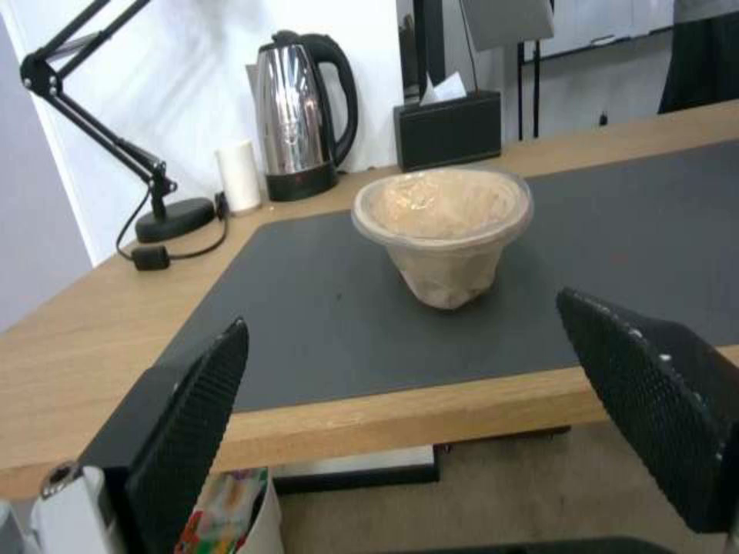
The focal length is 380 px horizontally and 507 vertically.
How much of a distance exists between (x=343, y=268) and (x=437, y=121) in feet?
1.362

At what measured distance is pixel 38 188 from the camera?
851 millimetres

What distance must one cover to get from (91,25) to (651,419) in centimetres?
107.5

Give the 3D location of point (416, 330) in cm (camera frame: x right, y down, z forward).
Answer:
(3.7, 3.2, 30.7)

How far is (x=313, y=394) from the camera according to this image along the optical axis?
0.263 meters

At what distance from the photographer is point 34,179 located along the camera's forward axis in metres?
0.843

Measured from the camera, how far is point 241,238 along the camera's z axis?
599mm

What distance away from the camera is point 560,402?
0.734ft

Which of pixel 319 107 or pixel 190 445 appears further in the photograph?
pixel 319 107

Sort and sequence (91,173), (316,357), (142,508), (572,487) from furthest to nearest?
(572,487) > (91,173) > (316,357) > (142,508)

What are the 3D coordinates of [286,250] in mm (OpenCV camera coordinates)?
(-116, -29, 513)

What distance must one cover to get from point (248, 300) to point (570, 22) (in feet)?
8.778

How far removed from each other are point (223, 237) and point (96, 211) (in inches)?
21.98

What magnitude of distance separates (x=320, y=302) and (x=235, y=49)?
0.634 meters

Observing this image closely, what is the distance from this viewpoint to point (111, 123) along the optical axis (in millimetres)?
869

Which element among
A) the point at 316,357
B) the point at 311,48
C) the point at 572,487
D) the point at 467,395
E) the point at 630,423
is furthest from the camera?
the point at 572,487

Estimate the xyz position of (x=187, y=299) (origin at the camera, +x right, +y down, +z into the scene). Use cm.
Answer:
(-21.9, 1.9, 44.3)

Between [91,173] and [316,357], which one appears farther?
[91,173]

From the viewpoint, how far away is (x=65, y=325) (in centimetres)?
44.1

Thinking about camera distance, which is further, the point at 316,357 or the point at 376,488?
the point at 376,488

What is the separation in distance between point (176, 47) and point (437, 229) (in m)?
0.729

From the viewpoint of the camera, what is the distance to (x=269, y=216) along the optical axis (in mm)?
685

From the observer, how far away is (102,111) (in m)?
0.861
